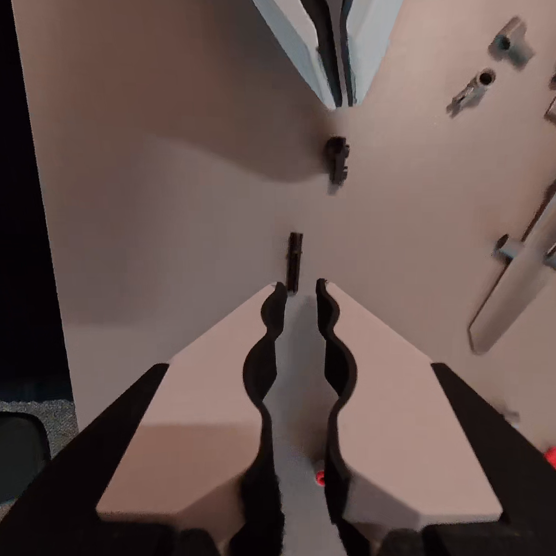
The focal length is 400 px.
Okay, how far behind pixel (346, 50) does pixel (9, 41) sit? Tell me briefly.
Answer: About 12.5cm further away.
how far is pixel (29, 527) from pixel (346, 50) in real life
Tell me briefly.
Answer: I get 13.1cm.
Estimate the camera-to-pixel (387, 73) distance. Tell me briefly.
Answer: The camera is 16.4cm from pixel (387, 73).
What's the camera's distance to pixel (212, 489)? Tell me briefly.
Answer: The depth is 6.3cm.
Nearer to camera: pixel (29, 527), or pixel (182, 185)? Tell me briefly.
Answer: The closer one is pixel (29, 527).
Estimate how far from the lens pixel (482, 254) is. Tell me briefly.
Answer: Roughly 16.3cm from the viewpoint.
